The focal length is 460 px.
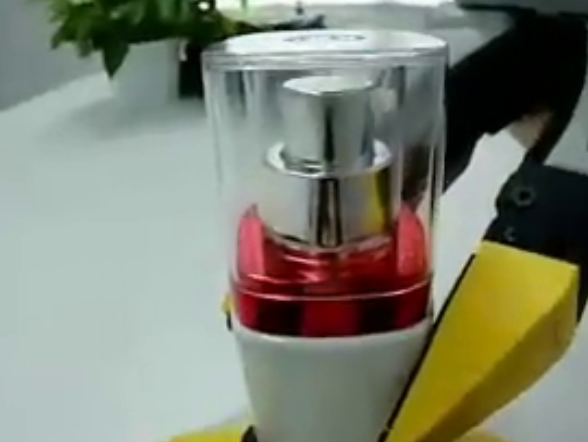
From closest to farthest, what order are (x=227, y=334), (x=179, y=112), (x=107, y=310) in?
(x=227, y=334)
(x=107, y=310)
(x=179, y=112)

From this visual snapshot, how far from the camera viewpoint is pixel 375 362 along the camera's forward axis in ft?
0.256

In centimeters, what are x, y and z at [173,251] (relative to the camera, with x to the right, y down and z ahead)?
(-9.3, 2.3, 34.6)

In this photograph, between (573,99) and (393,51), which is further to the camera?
(573,99)

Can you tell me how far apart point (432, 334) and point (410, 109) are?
4.1 centimetres

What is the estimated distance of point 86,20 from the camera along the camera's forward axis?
68.8cm

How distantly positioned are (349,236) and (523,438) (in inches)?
6.68

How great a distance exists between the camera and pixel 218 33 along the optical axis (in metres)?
0.809

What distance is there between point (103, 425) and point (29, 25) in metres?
2.502

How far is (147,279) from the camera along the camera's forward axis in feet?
1.020

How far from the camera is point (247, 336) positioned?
3.21 inches

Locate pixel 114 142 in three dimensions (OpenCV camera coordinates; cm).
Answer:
(-26.6, -11.6, 64.1)

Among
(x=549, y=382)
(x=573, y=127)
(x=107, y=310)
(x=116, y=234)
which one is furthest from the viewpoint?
(x=116, y=234)

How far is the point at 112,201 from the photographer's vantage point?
44.1 cm

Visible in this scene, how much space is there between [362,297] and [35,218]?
437 mm

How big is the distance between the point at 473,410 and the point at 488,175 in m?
0.430

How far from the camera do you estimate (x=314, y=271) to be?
0.245 ft

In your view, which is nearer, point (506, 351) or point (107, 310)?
point (506, 351)

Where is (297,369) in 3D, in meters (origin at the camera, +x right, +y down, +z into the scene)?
(0.000, 0.026, 0.079)

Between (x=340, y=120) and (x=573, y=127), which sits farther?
(x=573, y=127)

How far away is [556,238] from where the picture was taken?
0.250 ft

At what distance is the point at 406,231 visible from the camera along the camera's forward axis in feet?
0.250

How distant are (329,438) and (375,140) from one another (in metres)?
0.058
